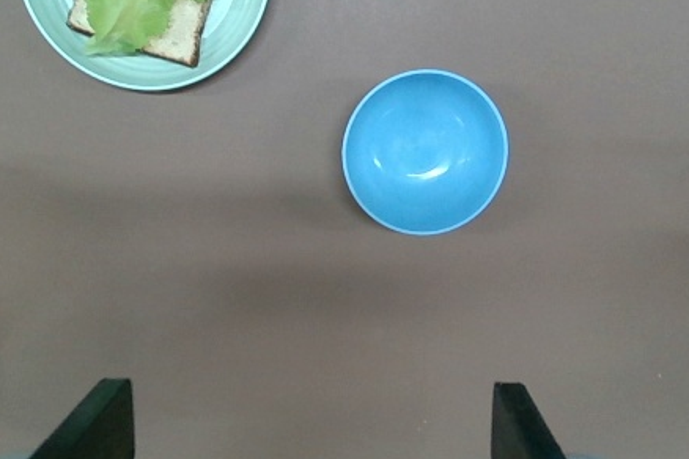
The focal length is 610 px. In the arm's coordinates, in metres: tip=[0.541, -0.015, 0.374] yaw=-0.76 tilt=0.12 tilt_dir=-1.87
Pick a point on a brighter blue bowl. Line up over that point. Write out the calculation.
Brighter blue bowl: at (423, 143)
Going straight down, the gripper lands at: (319, 154)
Error right in the image ≈ 0.090 m
Error up in the image ≈ 0.008 m
Image right, in the arm's axes = (cos(yaw), sin(yaw)) = (cos(-0.76), sin(-0.76)) = (0.725, -0.689)
Image up, in the arm's axes = (-sin(yaw), cos(yaw)) = (0.689, 0.725)
Move = error right × image right + error up × image up = 0.090 × (0.725, -0.689) + 0.008 × (0.689, 0.725) = (0.071, -0.056) m
Goal = tip + move = (0.541, -0.015) + (0.071, -0.056) = (0.612, -0.071) m
Length of the move = √(0.071² + (-0.056)²) = 0.090 m
Lined up to begin with (within 0.02 m)? 0.090 ≥ 0.02, so no
